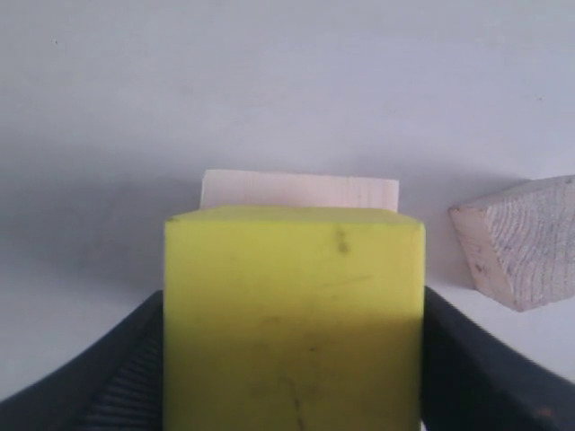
distance from camera to the surface at (438, 194) = 25.1cm
nearer the camera, the surface at (241, 240) or the surface at (172, 160) = the surface at (241, 240)
farther from camera (the surface at (568, 114) vs the surface at (421, 337)) = the surface at (568, 114)
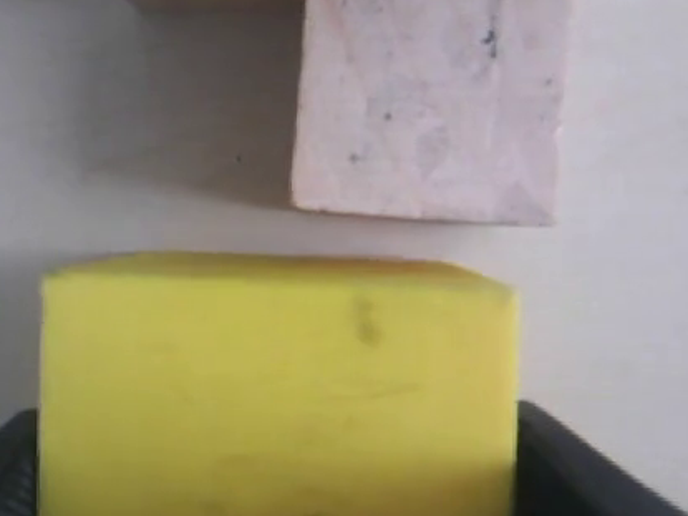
distance from camera to the surface at (584, 399) = 16.5cm
nearer the camera, the surface at (256, 282) or the surface at (242, 72) = the surface at (256, 282)
farther from camera (the surface at (106, 384) vs the surface at (435, 14)) = the surface at (435, 14)
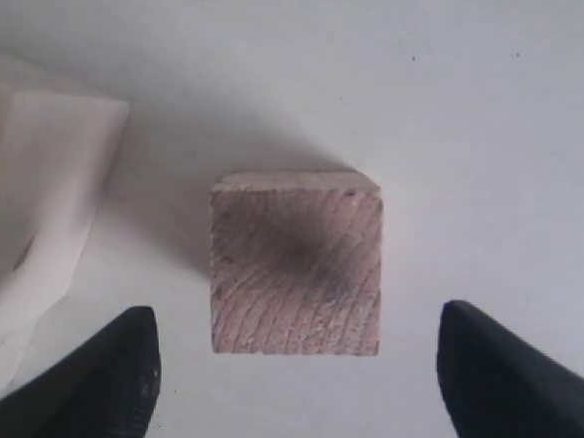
distance from camera to the surface at (231, 242) = 14.1cm
nearer the camera, the surface at (500, 373) or the surface at (343, 104) = the surface at (500, 373)
farther from camera (the surface at (466, 113) vs the surface at (335, 199)) = the surface at (466, 113)
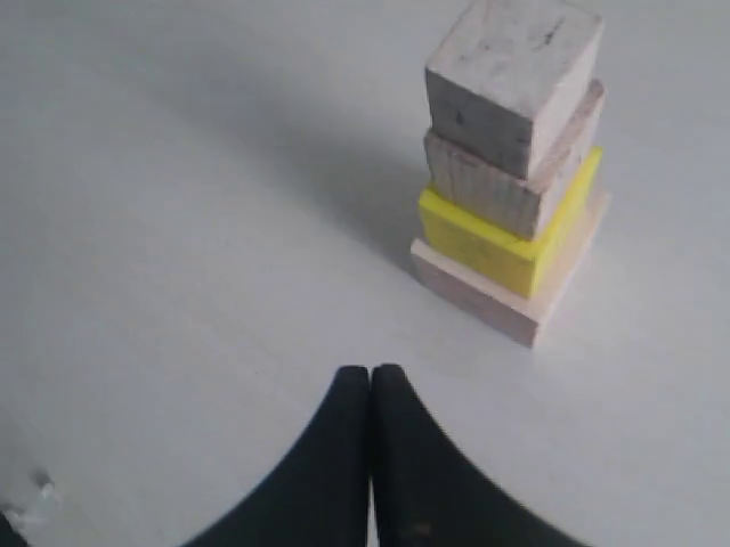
distance from camera to the surface at (175, 127) = 49.0cm
nearer the camera, the surface at (645, 165) or the surface at (364, 384) = the surface at (364, 384)
farther from camera (the surface at (623, 56) vs the surface at (692, 380)) = the surface at (623, 56)
